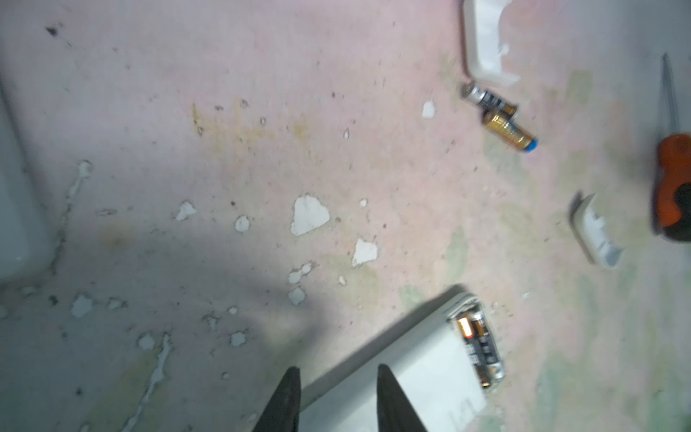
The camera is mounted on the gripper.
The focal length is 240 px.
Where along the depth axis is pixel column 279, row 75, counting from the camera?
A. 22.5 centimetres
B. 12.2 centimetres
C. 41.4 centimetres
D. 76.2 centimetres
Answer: B.
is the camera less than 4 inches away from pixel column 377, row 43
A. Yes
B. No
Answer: B.
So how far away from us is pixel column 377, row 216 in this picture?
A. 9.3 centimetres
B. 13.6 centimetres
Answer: B.
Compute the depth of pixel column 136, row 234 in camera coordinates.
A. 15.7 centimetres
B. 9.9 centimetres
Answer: B.
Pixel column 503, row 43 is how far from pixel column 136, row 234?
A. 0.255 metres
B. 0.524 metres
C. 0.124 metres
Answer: A.
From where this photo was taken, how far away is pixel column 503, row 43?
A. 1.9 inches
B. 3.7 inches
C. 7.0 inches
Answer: C.
